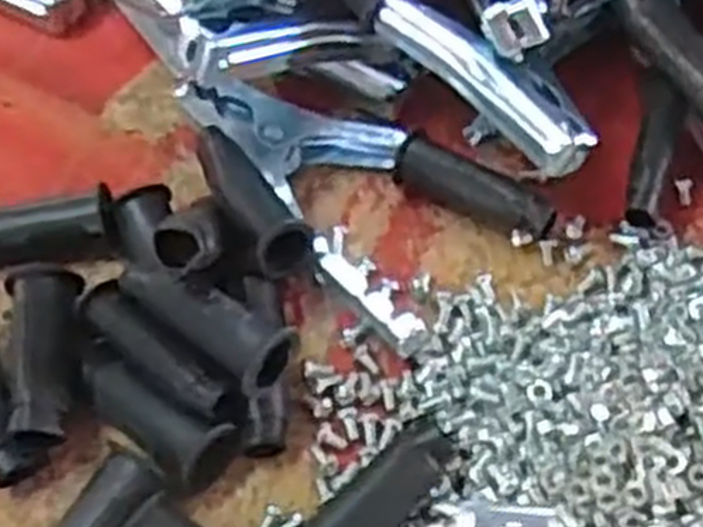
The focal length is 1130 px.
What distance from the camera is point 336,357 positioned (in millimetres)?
393

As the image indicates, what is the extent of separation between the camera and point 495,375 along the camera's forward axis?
14.99 inches

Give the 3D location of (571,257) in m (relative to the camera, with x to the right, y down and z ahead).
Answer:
(0.081, -0.002, 0.412)

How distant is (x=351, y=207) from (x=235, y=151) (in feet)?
0.167

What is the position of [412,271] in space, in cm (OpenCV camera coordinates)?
(2.2, 0.3, 41.0)

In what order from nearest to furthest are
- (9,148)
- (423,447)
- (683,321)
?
(423,447) → (683,321) → (9,148)

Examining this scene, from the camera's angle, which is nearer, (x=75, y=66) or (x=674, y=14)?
(x=674, y=14)

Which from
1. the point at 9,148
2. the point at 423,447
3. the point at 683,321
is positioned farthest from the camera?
the point at 9,148

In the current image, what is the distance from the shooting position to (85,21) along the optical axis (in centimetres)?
47.6

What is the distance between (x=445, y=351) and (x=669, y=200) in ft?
0.363

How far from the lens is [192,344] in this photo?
367 millimetres

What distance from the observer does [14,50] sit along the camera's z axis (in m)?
0.470

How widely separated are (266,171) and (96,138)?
0.076 metres

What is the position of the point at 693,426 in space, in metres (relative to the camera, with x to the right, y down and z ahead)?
(0.110, 0.053, 0.356)

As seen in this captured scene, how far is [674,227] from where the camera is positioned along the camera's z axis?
1.382 ft

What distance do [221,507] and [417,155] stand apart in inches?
5.57

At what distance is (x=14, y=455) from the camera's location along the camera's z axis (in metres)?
0.369

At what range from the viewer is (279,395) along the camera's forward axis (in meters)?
0.375

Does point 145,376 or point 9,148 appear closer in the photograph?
point 145,376

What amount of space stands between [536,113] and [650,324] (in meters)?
0.084

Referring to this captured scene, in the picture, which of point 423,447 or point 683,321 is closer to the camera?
point 423,447

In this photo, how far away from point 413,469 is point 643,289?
113 mm

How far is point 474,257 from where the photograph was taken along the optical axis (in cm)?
41.6
